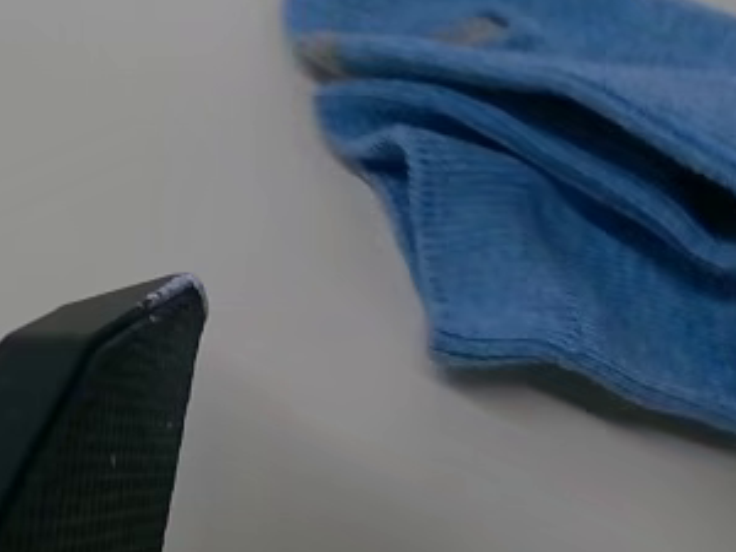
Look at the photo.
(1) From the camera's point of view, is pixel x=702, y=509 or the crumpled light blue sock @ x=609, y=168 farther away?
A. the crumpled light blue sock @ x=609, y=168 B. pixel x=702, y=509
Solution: A
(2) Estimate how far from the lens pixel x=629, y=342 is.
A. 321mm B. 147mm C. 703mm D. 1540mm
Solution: B
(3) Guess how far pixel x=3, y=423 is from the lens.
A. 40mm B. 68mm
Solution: B
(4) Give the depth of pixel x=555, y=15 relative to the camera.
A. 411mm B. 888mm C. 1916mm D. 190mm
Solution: D
